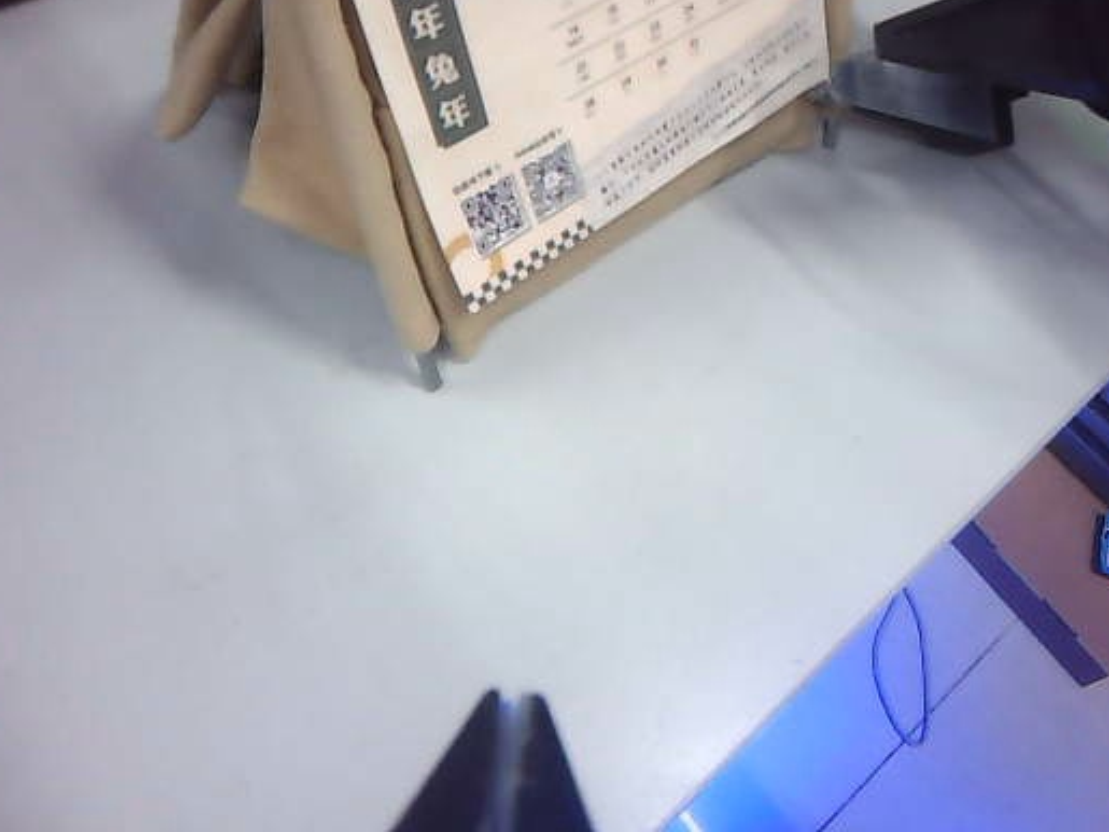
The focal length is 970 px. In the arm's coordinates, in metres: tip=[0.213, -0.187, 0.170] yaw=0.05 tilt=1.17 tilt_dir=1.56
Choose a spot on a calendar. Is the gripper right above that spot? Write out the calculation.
Calendar: at (586, 11)
Where the gripper would land: below the image
Error right in the image ≈ 0.010 m
Error up in the image ≈ 0.195 m
Image right, in the arm's axes = (cos(yaw), sin(yaw)) = (cos(0.05), sin(0.05)) = (0.999, 0.050)
Image up, in the arm's axes = (-sin(yaw), cos(yaw)) = (-0.050, 0.999)
Move = error right × image right + error up × image up = 0.010 × (0.999, 0.050) + 0.195 × (-0.050, 0.999) = (0.000, 0.195) m
Goal = tip + move = (0.213, -0.187) + (0.000, 0.195) = (0.213, 0.008) m
Distance to move = √(0.000² + 0.195²) = 0.195 m
Lined up (within 0.02 m)? 0.195 ≥ 0.02, so no
